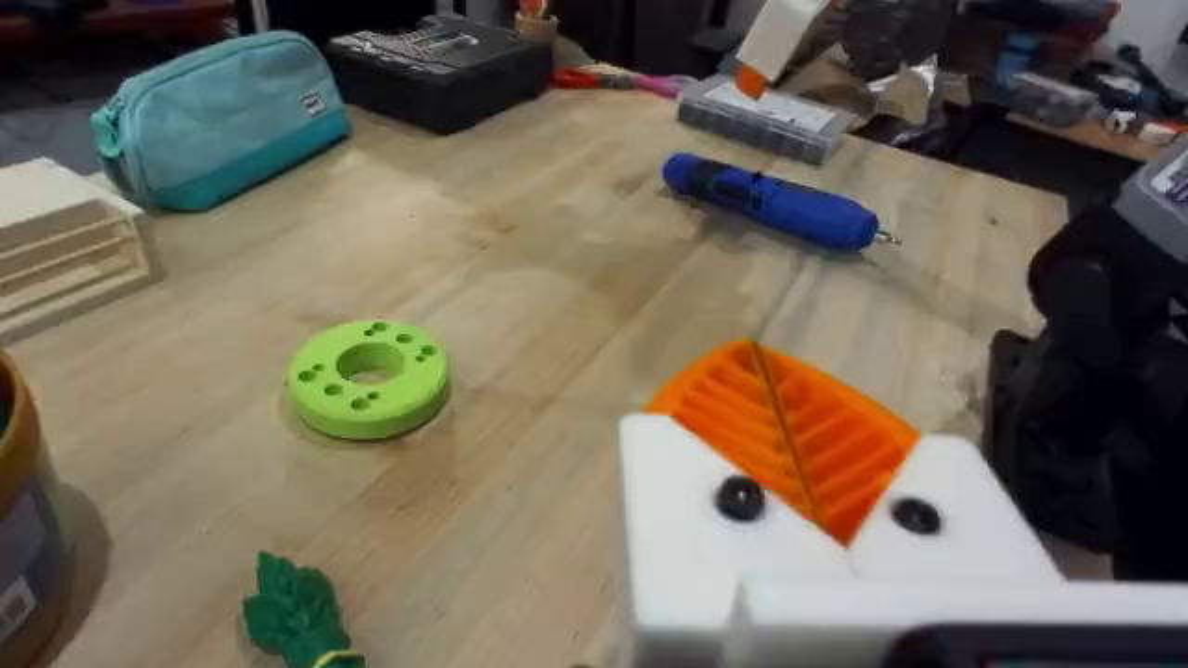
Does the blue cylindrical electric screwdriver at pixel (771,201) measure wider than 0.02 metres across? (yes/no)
Yes

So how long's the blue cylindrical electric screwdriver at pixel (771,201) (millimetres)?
226 millimetres end to end.

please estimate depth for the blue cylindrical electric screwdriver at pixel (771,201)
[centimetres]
Approximately 61.4 centimetres.

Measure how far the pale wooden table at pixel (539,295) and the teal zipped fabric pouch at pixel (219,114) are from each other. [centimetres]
I get 29.8 centimetres.

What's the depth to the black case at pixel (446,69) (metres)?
0.692 metres.

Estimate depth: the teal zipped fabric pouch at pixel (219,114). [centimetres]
Close to 53.7 centimetres.

